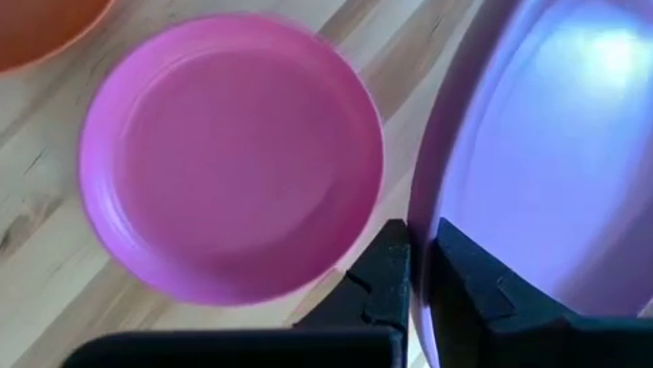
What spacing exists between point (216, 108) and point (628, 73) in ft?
0.801

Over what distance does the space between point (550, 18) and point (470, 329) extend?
0.096m

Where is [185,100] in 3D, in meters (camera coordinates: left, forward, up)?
(0.092, 0.298, 0.056)

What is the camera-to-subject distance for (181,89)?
296mm

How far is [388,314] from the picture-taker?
0.062m

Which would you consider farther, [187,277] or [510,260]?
[187,277]

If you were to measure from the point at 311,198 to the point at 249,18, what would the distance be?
0.136 metres

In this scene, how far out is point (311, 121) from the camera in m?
0.327

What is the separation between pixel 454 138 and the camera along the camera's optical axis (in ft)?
0.284

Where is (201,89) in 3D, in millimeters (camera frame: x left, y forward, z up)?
(83, 300, 63)

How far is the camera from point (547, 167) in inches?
5.55

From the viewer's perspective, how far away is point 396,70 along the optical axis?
0.345 meters

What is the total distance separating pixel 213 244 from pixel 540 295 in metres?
0.284

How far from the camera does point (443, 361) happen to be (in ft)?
0.269

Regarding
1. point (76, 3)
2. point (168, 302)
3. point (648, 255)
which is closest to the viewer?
point (648, 255)

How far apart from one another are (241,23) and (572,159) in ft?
0.715

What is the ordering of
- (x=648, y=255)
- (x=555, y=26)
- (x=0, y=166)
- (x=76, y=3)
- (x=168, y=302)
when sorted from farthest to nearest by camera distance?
(x=168, y=302) > (x=0, y=166) > (x=76, y=3) > (x=648, y=255) > (x=555, y=26)

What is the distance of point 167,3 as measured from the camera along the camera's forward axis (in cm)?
28.5

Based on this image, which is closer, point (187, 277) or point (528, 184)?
point (528, 184)

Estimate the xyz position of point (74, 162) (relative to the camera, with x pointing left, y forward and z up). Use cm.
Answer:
(15.6, 29.0, 1.4)

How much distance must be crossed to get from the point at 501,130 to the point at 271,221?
233 millimetres

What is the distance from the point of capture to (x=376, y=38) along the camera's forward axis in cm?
33.4

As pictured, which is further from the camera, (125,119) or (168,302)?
(168,302)
